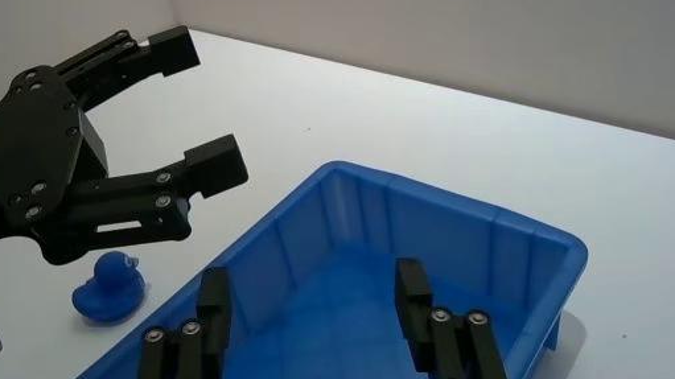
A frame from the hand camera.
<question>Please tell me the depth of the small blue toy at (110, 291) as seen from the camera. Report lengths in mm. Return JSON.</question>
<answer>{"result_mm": 378}</answer>
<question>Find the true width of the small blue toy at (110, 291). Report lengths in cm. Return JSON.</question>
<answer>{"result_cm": 5.4}</answer>
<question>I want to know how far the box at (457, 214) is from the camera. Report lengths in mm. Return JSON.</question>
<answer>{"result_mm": 318}</answer>
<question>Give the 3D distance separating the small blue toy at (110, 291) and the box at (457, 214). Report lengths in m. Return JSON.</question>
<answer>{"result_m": 0.251}</answer>
